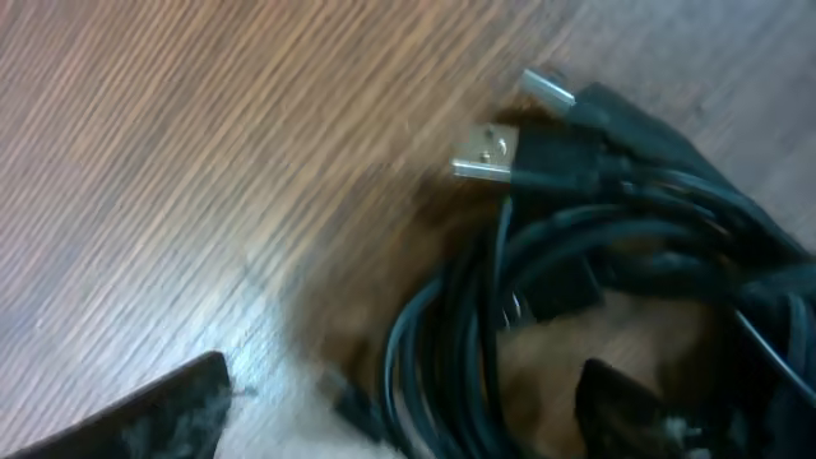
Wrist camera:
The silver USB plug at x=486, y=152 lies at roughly 108 mm from the camera.
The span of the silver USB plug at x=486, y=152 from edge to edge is 15 mm.
